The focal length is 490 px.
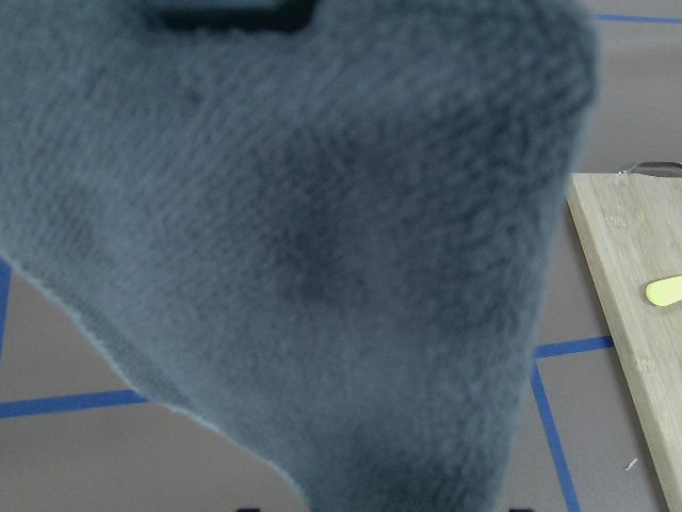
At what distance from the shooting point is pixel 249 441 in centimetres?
12.0

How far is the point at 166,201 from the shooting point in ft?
0.227

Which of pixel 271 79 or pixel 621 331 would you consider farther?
pixel 621 331

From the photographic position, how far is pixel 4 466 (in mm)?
308

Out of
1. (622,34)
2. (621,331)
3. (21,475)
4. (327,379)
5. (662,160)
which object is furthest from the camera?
(622,34)

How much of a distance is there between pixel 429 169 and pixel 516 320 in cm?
2.2

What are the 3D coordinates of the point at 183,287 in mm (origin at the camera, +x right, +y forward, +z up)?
(-25, 78, -5)

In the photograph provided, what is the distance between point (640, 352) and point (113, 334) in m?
0.425

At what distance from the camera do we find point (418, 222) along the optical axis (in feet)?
0.199

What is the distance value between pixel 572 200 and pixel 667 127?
18.4cm

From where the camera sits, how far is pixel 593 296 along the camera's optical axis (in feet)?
1.432

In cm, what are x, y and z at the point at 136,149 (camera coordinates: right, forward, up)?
(-2.8, 6.6, 1.4)

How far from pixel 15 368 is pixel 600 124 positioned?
22.60 inches

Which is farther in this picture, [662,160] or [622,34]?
[622,34]

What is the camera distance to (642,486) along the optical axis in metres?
0.374

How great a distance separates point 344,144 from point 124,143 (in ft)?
0.099

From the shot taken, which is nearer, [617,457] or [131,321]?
[131,321]

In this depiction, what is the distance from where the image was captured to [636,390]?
399 millimetres

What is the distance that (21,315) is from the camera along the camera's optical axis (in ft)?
1.136

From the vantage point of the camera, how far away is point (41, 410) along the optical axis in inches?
12.78

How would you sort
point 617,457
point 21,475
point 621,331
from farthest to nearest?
point 621,331, point 617,457, point 21,475

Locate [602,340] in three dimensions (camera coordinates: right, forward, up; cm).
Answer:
(22.2, 42.0, -7.4)

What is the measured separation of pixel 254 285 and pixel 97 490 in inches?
12.30
